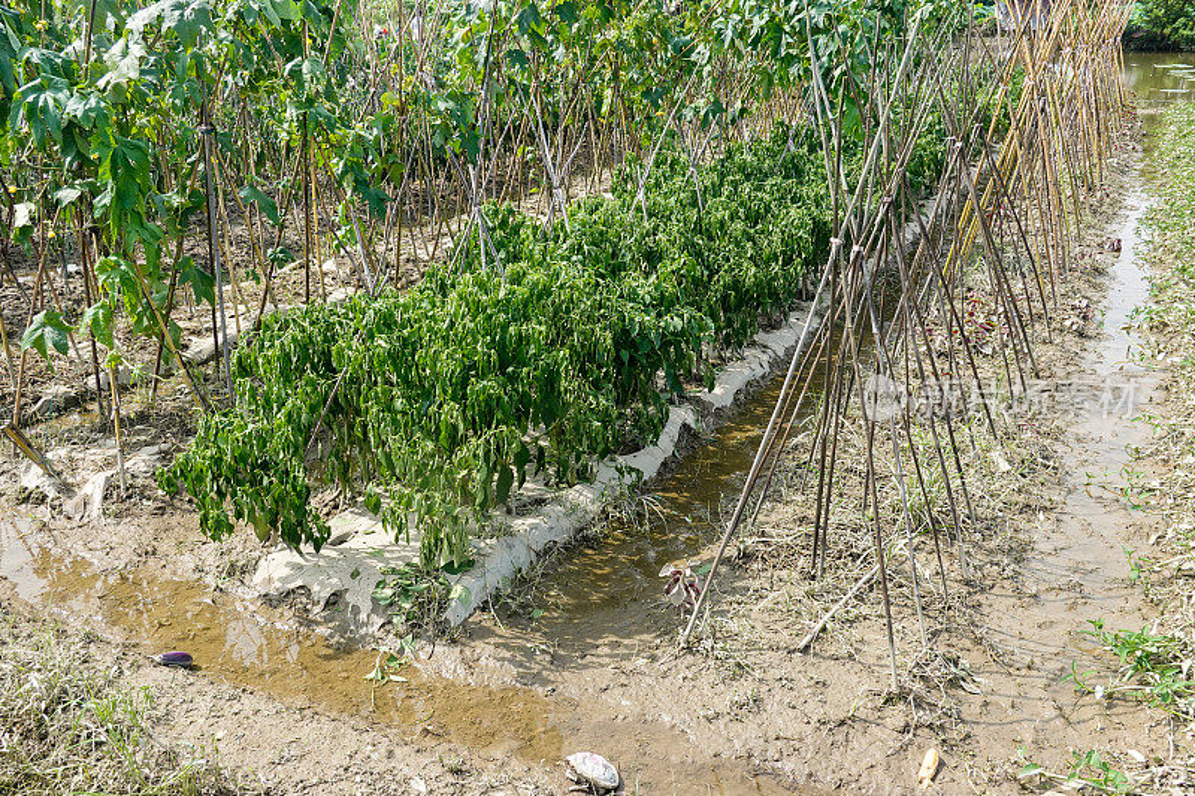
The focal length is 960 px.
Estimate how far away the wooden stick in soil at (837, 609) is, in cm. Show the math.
Endpoints: (878, 564), (796, 651)
Real size ~ 39.7 cm
Size in the image = sqrt((878 - 796)**2 + (651 - 564)**2) = 120 px
Depth = focal length * real size / size in the image = 960 * 39.7 / 120 = 317.6 cm
